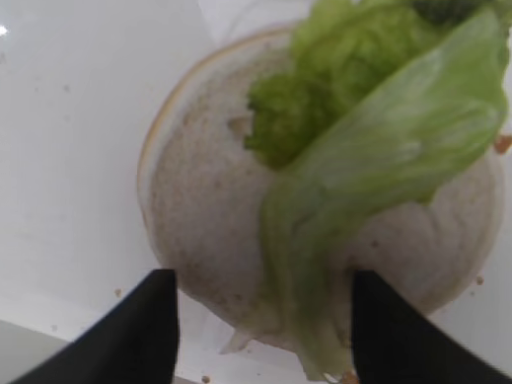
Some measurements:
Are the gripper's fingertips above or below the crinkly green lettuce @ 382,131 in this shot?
below
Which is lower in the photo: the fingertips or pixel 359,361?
pixel 359,361
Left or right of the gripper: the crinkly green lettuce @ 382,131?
right
